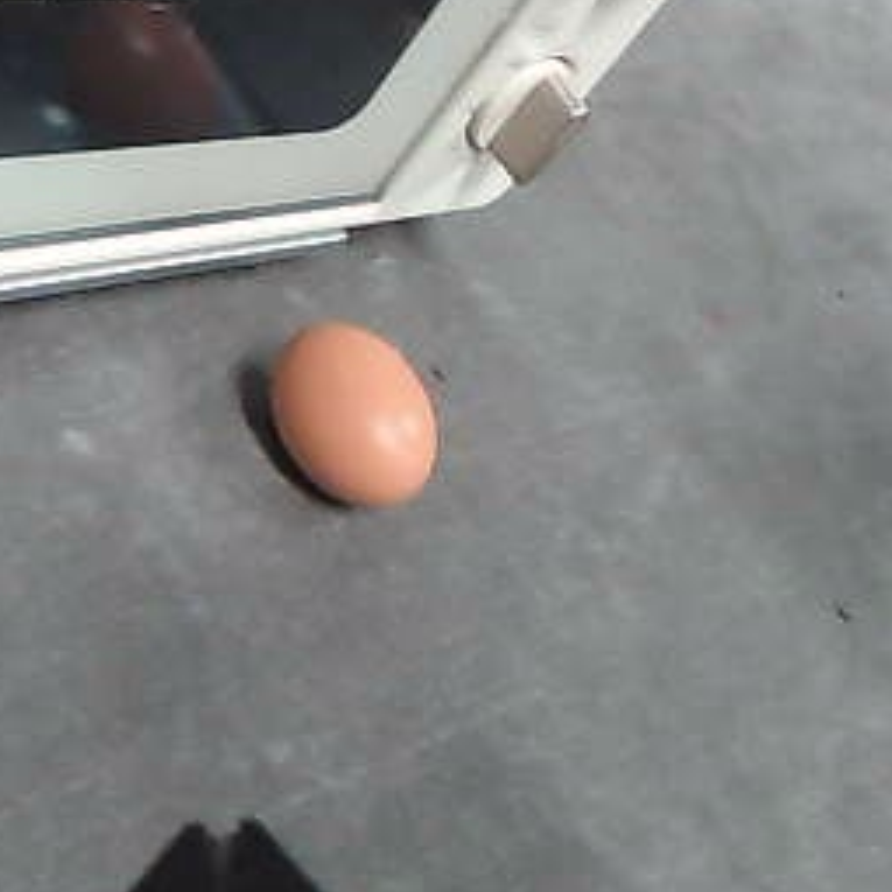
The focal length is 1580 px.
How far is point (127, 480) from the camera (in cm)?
43.7
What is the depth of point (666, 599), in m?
0.51
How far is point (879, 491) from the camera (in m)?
0.60
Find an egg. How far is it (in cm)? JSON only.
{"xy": [351, 411], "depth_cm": 45.0}
